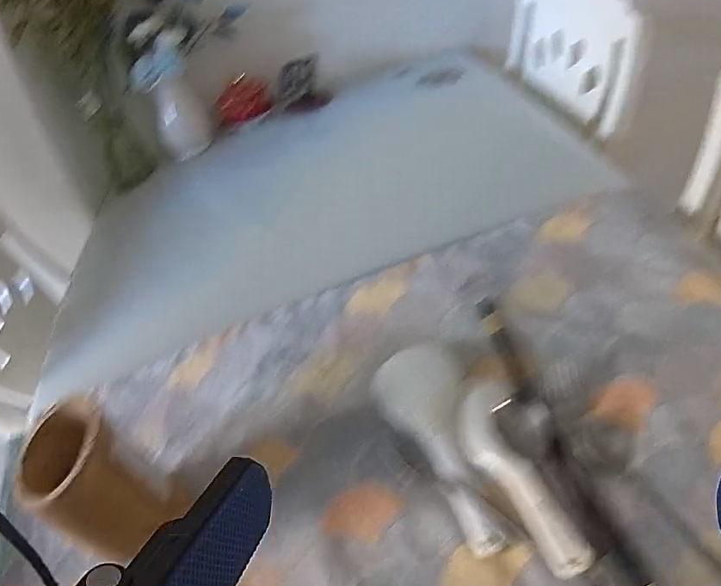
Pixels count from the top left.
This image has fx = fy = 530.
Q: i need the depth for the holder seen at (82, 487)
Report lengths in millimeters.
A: Approximately 300 millimeters.
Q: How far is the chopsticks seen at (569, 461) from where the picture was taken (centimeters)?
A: Approximately 32.7 centimeters.
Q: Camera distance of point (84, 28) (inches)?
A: Approximately 33.0 inches.
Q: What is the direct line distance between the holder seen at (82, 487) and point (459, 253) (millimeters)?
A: Approximately 394 millimeters.
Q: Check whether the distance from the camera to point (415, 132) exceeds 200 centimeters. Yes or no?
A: No.
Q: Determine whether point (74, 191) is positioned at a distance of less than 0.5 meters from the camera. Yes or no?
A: No.
